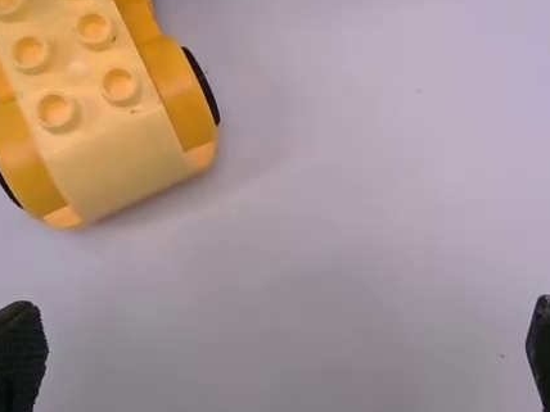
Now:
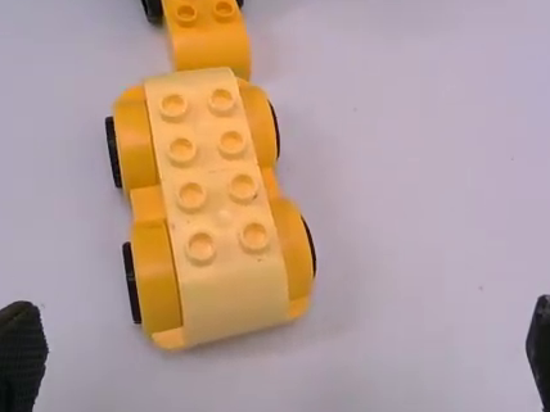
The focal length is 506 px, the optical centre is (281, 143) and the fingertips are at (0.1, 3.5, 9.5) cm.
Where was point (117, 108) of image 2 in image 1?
out of view
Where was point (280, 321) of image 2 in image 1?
[185, 175]
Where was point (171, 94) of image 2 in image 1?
out of view
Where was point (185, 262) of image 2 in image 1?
[43, 133]
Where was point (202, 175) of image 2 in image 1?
[39, 25]
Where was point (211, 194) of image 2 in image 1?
[55, 47]
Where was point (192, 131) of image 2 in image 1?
out of view
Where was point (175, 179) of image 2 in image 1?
[6, 37]
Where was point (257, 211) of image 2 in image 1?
[119, 54]
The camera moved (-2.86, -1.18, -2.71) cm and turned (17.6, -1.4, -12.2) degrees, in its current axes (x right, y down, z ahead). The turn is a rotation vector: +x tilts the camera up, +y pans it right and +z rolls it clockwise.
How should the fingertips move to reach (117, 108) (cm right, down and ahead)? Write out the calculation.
In image 1: out of view, so can't triangulate
Depth ≈ 17.1 cm
Right of the camera = (x − centre x) × depth / focal length = (117 − 281) × 17.1 / 506 = -5.5 cm
Down from the camera = (y − centre y) × depth / focal length = (108 − 143) × 17.1 / 506 = -1.2 cm
From the fingertips = (right, down, depth) − fingertips = (-5.5, -1.2, 17.1) − (0.1, 3.5, 9.5) = (-5.6, -4.7, 7.6) cm
Would closing now pinch that exact spot? no
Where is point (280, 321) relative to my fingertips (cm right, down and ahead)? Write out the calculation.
In image 1: (185, 175)
Lens distortion: small
With the camera's turn undone = (185, 175) rotated by (-17.6, 1.4, 12.2) degrees = (170, 316)
Shift in x = 170 − 280 = -110 px
Pixels from centre = 170 − 281 = -111 px
Depth = (focal length × move right − pixels from centre × move ahead) / shift = (506 × (-2.86) − (-111) × (-2.71)) / (-110) = (-1447.16 − 300.81) / (-110) = -1747.97 / (-110) = 15.9 cm
Right of the camera = (x − centre x) × depth / focal length = (280 − 281) × 15.9 / 506 = 0.0 cm
Down from the camera = (y − centre y) × depth / focal length = (321 − 143) × 15.9 / 506 = 5.6 cm
From the fingertips = (right, down, depth) − fingertips = (0.0, 5.6, 15.9) − (0.1, 3.5, 9.5) = (-0.1, 2.1, 6.4) cm
Would closing now pinch that exact spot? no
